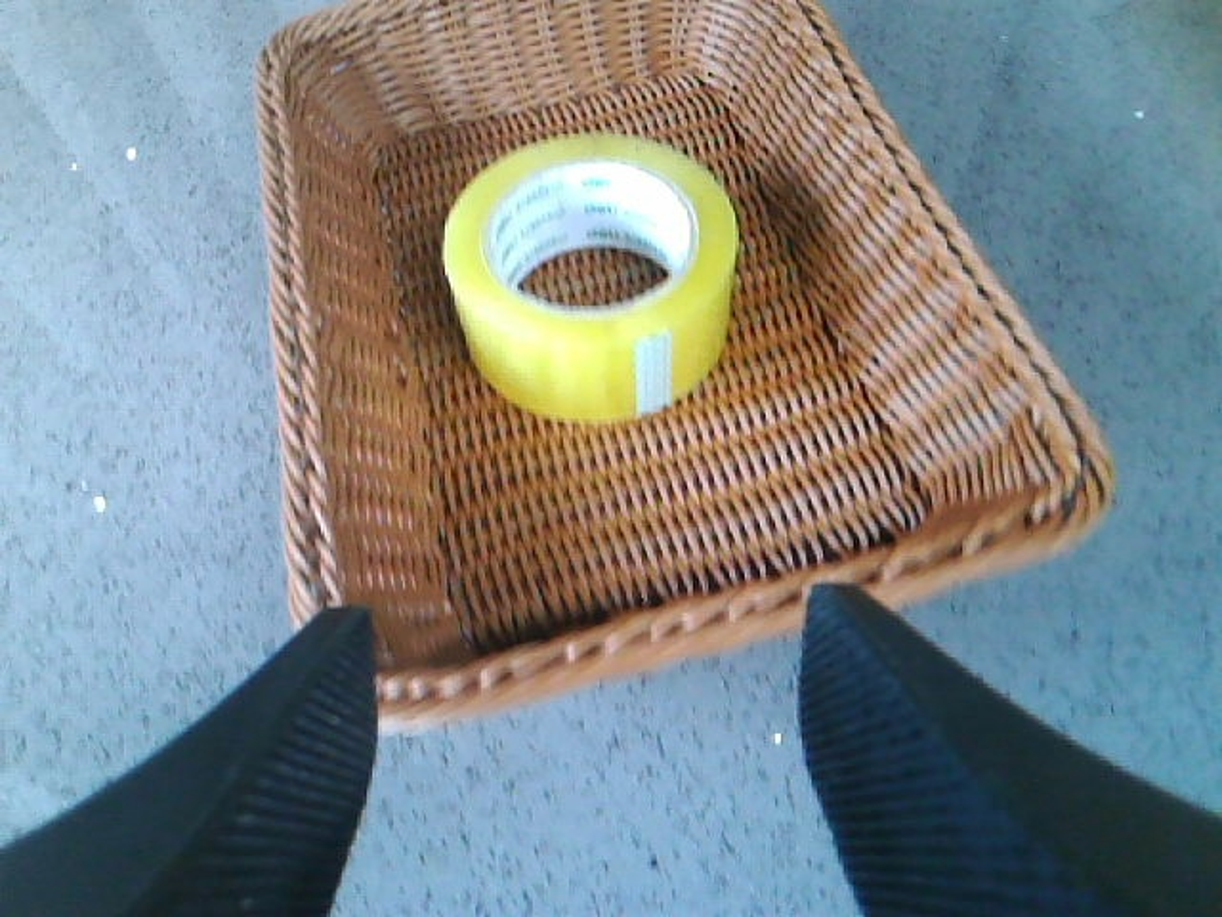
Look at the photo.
Imagine someone sliding the tape over to the brown basket at x=884, y=434. Right or left, in the image?
right
Is the tape less than 20 centimetres wide? (Y/N)
Y.
